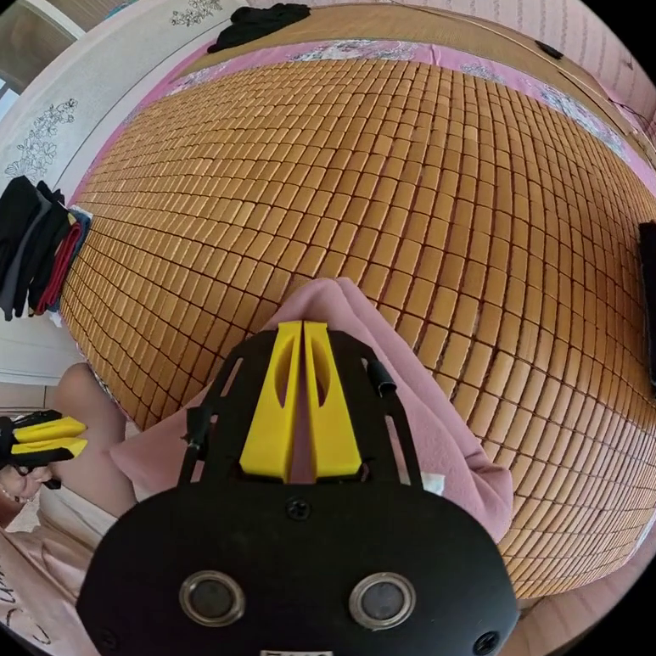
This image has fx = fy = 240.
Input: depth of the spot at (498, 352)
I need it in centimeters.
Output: 20.4 centimeters.
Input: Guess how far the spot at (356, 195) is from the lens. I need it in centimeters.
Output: 26.1 centimeters.
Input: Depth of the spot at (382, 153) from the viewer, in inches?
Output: 10.5 inches.
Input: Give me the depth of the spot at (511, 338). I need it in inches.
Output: 8.0 inches.
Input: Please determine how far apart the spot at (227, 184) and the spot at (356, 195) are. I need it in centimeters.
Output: 20.5 centimeters.
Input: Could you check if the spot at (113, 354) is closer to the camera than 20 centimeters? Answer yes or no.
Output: No.
